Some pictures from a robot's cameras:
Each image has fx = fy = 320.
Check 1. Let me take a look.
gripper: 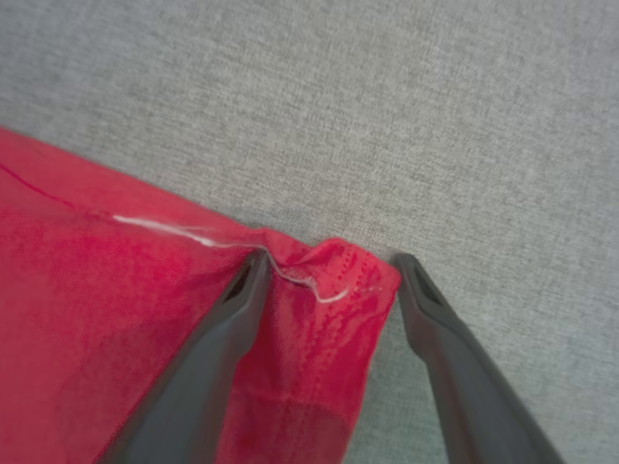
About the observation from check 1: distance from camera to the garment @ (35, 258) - 0.09 metres
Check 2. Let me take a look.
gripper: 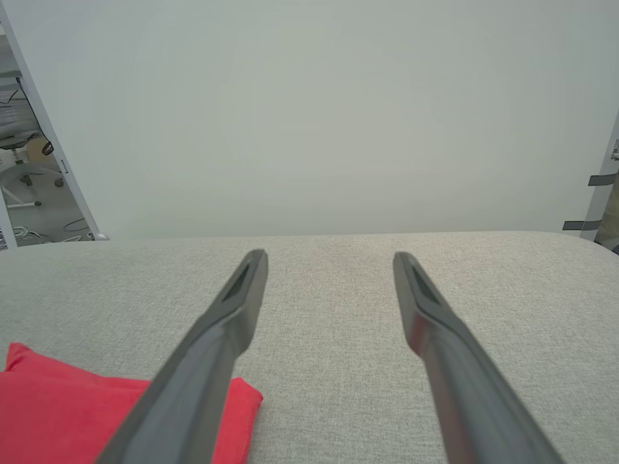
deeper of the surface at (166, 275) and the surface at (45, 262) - the surface at (45, 262)
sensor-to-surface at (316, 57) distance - 0.57 metres
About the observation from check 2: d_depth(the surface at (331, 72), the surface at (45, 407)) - 0.35 metres
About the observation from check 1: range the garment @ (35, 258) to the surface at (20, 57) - 0.06 metres
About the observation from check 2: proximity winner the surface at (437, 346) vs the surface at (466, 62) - the surface at (437, 346)
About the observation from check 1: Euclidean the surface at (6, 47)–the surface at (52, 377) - 0.10 metres
